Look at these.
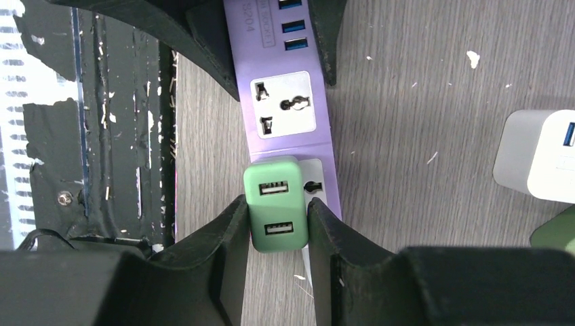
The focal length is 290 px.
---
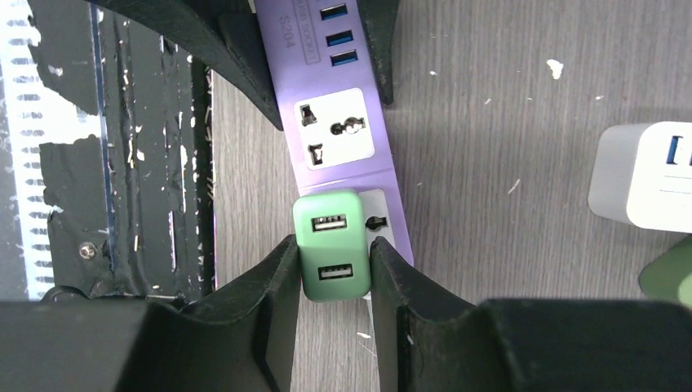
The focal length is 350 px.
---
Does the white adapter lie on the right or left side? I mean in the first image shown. right
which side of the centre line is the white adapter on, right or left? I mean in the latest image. right
